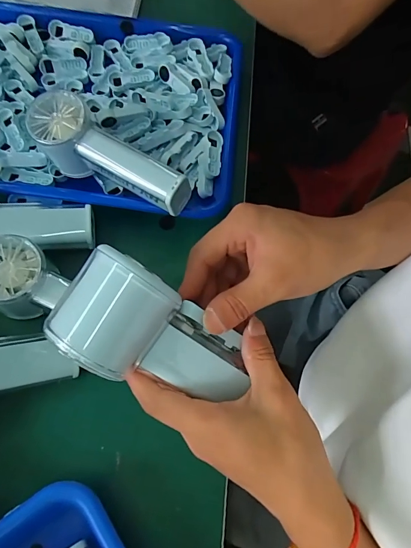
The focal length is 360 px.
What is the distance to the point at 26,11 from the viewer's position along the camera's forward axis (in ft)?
1.32

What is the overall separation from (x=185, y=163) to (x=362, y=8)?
24.6 centimetres

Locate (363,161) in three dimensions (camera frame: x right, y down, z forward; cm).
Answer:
(35.3, -25.1, 80.0)

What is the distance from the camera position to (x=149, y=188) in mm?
303

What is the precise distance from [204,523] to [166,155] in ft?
1.06

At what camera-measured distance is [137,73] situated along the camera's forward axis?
392mm

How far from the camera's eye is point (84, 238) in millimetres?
320

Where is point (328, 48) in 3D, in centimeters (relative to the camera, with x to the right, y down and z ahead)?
(13.8, -25.4, 40.3)

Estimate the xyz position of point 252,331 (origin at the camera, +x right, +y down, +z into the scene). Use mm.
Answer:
(30, 36, 227)

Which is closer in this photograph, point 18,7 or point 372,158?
point 18,7

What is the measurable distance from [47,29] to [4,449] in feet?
1.42

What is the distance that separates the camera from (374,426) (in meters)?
0.25

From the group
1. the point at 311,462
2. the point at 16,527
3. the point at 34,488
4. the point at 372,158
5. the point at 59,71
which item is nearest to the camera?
the point at 311,462

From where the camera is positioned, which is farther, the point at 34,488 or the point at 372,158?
the point at 372,158

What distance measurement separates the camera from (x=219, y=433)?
19.8 centimetres

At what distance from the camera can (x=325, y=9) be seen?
374 mm

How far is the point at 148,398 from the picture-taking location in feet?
0.69

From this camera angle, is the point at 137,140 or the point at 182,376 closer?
the point at 182,376

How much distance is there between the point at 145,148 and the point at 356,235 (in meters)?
0.23

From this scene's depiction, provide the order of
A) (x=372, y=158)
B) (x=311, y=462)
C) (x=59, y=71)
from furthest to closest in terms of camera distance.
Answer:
1. (x=372, y=158)
2. (x=59, y=71)
3. (x=311, y=462)

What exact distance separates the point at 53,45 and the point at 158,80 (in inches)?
5.00

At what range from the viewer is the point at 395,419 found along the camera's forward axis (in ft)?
0.74

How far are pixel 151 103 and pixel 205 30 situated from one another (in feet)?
0.36
